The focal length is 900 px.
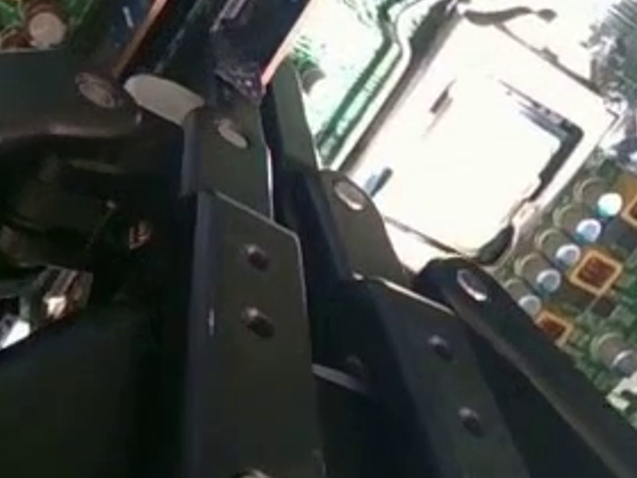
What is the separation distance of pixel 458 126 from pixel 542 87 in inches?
0.77

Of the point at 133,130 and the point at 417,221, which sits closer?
the point at 133,130

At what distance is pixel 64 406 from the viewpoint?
0.241 ft

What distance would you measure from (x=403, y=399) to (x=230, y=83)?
0.222 ft

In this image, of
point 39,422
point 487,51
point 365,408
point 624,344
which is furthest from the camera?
point 624,344

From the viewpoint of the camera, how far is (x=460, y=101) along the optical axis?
191mm

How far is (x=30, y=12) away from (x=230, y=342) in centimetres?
9.5

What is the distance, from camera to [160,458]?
0.070 metres

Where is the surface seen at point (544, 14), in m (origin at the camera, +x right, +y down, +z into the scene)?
(0.047, -0.047, 0.191)

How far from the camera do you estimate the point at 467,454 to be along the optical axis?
0.082 metres

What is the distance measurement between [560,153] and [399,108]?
0.040 m

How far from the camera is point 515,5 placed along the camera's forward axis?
0.188 m

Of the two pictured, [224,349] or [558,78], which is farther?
[558,78]

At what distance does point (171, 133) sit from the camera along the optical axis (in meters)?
0.122

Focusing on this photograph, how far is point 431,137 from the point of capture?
0.193m

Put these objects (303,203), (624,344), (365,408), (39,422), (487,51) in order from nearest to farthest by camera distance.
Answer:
(39,422)
(365,408)
(303,203)
(487,51)
(624,344)

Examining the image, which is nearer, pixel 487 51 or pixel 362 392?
pixel 362 392

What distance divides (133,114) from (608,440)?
66 mm

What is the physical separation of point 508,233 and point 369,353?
0.394ft

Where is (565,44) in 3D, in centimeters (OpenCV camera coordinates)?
(5.2, -4.2, 19.5)

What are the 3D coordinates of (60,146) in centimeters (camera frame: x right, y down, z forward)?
(-3.0, -1.0, 10.0)

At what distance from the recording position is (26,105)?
0.326 ft

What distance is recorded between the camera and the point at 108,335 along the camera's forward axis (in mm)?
83
